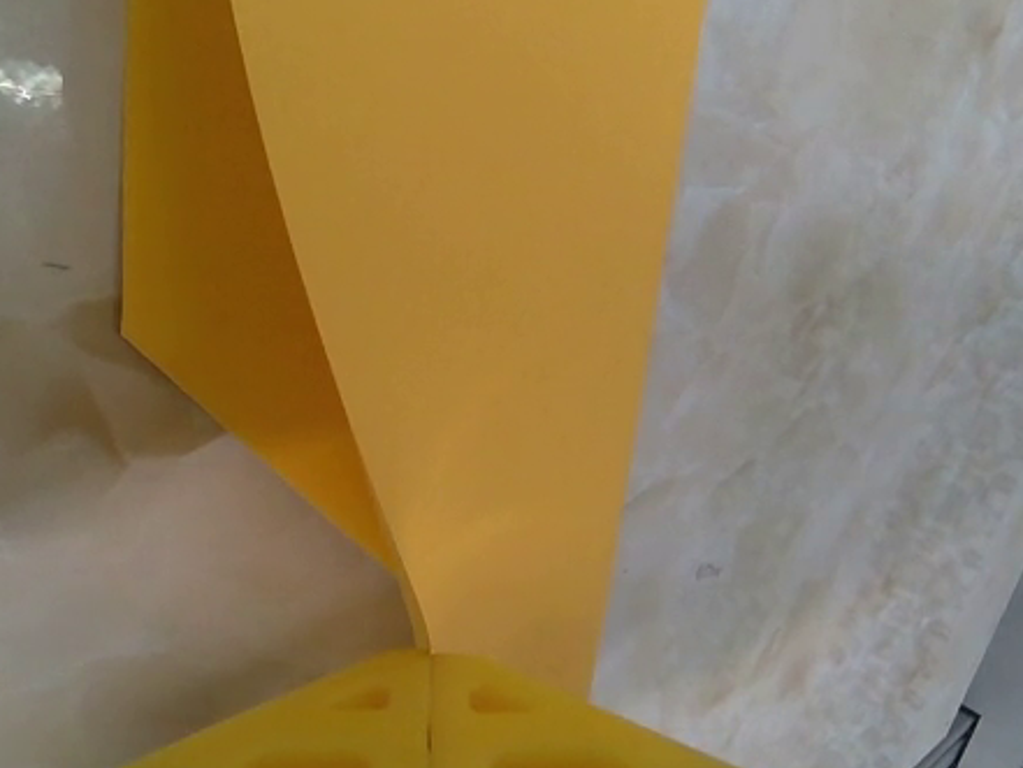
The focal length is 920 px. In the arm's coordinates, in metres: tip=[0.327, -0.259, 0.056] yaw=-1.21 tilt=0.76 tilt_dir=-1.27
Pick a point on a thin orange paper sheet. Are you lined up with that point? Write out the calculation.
Thin orange paper sheet: pixel (416, 19)
Going straight down, the gripper lands at: (221, 520)
Offset right in the picture ≈ 0.027 m
Offset up in the picture ≈ 0.060 m
Picture right, in the arm's axes = (cos(yaw), sin(yaw)) = (cos(-1.21), sin(-1.21)) = (0.353, -0.936)
Picture up, in the arm's axes = (-sin(yaw), cos(yaw)) = (0.936, 0.353)
Move = offset right * picture right + offset up * picture up = 0.027 * (0.353, -0.936) + 0.060 * (0.936, 0.353) = (0.066, -0.004) m
Target = tip + move = (0.327, -0.259) + (0.066, -0.004) = (0.393, -0.263) m
Length of the move = sqrt(0.066^2 + (-0.004)^2) = 0.066 m
Lined up (within 0.02 m)? 0.066 >= 0.02, so no
